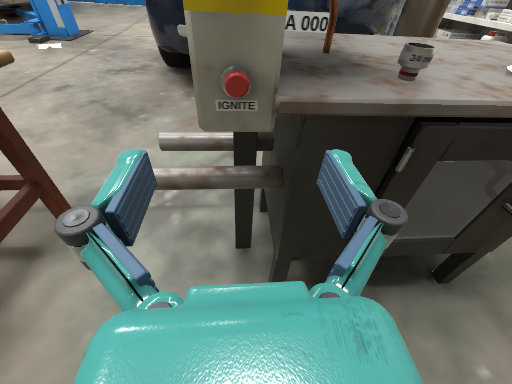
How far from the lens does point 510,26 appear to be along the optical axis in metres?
1.842

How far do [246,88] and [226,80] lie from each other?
21mm

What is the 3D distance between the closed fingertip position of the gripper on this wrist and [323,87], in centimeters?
19.1

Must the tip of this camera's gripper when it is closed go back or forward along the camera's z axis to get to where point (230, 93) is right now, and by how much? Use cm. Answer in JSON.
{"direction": "forward", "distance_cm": 9.8}

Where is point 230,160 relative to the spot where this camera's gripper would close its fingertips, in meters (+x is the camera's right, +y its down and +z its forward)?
(-0.110, -0.133, 0.959)

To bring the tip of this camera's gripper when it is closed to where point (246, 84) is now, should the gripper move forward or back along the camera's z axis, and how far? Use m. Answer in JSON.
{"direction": "forward", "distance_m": 0.093}

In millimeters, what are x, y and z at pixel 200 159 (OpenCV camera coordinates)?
(-259, -152, 1089)

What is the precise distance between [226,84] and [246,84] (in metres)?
0.019

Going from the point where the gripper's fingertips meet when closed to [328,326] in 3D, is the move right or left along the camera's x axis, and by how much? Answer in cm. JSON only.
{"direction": "right", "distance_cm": 2.6}

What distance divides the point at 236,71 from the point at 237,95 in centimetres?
2.1

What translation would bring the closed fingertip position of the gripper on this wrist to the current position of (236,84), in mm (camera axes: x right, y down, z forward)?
(-9, -90, 92)

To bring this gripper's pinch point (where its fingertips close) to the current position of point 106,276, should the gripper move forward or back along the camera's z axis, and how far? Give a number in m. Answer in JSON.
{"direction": "back", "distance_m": 0.057}

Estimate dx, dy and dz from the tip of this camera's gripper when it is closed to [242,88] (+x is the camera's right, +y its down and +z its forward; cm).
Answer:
(-0.4, -8.8, 9.5)

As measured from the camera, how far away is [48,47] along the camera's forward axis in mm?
2391

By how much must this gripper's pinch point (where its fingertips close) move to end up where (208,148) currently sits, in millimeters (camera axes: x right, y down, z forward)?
(-96, -82, 383)

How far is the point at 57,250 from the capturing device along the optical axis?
2.323ft

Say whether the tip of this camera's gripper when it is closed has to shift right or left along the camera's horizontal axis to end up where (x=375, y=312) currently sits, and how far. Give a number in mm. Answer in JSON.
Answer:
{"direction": "right", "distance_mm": 37}

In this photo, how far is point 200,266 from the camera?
0.692 m

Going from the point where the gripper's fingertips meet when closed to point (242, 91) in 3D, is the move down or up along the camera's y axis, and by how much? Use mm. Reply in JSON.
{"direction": "up", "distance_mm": 86}

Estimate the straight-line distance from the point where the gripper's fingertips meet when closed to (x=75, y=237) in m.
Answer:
0.082
